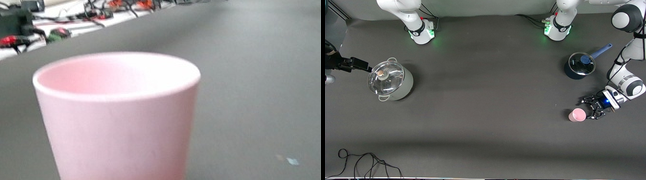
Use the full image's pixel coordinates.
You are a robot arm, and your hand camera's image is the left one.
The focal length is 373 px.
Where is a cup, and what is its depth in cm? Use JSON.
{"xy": [120, 146], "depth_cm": 15.3}
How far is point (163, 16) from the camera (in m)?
0.975
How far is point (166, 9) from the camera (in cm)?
113.3
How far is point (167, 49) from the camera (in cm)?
61.0
